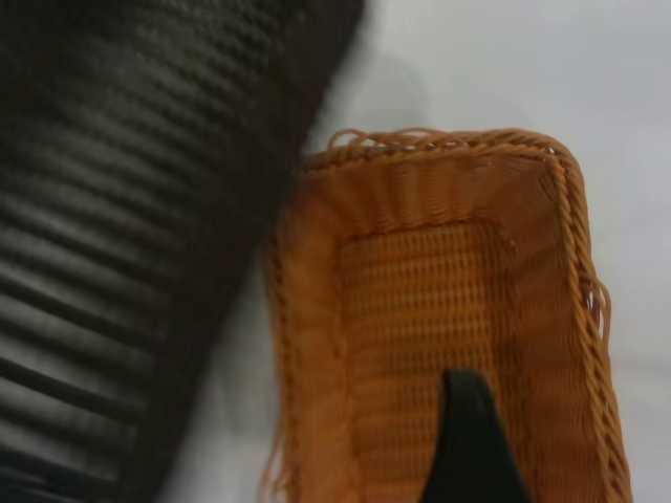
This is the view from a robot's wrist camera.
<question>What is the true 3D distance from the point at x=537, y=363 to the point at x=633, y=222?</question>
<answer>13.8 cm.</answer>
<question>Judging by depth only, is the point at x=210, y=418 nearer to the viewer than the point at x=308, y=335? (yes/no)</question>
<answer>No.</answer>
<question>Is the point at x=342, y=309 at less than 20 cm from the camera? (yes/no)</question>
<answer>No.</answer>
